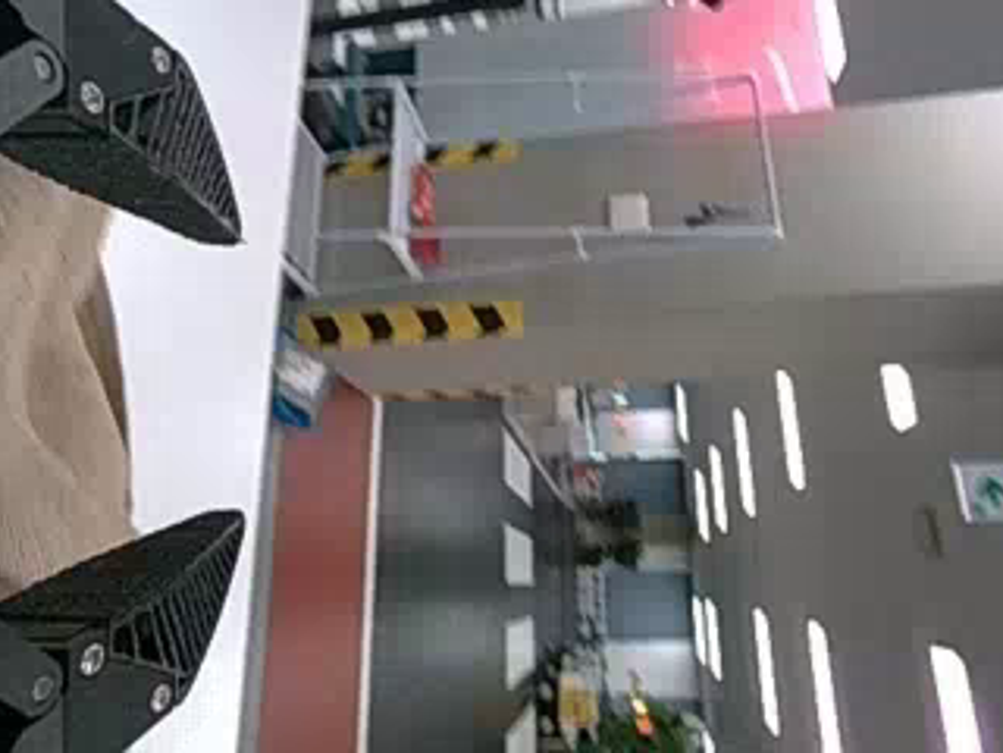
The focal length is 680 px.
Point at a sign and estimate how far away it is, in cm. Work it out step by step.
Location: (992, 491)
Opposite edges: (993, 459), (993, 522)
Span in the image = 522 - 459 = 63 px
Real span ~ 24.5 cm
Distance from the camera = focal length * real span / span in the image = 680 * 24.5 / 63 = 264.4 cm
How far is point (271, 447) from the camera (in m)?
2.23
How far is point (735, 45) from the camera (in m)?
2.38
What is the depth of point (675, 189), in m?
2.24
